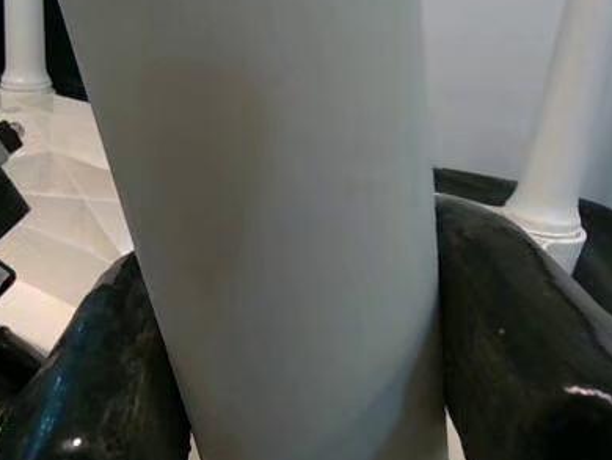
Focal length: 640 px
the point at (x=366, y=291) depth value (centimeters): 6.6
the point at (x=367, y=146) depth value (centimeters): 6.1
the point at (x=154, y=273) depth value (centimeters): 6.6
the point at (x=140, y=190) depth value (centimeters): 6.1
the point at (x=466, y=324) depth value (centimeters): 6.9
